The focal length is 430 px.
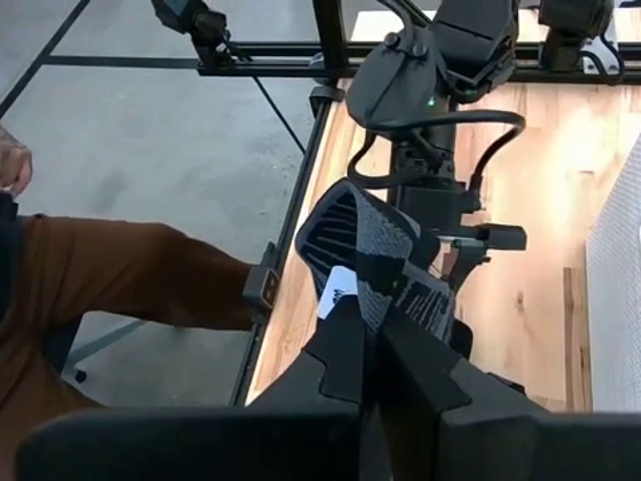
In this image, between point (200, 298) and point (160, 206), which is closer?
point (200, 298)

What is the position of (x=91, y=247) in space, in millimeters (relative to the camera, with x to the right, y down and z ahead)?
(-463, 15, 875)

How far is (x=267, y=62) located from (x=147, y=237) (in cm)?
43.3

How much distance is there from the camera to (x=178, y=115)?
6.253 feet

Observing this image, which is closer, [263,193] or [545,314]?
[545,314]

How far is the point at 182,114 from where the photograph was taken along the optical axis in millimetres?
1905

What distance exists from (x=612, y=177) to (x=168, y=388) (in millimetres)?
1244

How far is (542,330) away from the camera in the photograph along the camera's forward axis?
0.511 metres

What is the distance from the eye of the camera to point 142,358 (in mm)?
1366

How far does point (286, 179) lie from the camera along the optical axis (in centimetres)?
162.3

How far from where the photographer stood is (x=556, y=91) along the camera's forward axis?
0.680 meters

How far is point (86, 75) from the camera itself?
2.184m

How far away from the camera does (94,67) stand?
7.222 feet

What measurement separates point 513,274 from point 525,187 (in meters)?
0.139

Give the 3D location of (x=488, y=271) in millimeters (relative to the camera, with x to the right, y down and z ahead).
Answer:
(219, 41, 559)

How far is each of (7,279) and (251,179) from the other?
0.968 m

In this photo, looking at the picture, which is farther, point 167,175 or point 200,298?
point 167,175

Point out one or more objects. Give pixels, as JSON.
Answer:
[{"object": "white label", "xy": [338, 287]}]
